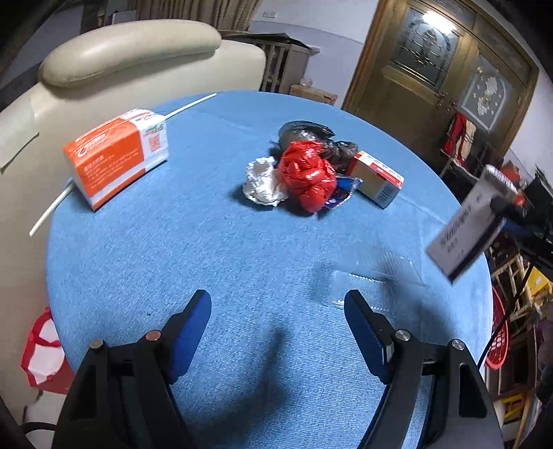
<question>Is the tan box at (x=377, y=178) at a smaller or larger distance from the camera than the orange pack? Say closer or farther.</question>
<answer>Farther.</answer>
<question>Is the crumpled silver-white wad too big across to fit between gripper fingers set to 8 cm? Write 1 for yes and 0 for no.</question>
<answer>0</answer>
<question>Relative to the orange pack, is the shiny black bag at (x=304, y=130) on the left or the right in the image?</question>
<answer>Right.</answer>
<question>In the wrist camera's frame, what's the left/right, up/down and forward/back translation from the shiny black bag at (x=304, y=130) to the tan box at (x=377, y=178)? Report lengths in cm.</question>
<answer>Right: 10.3 cm / down: 7.6 cm / back: 1.5 cm.</answer>
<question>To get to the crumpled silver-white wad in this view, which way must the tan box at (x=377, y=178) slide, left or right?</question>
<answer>Left.</answer>
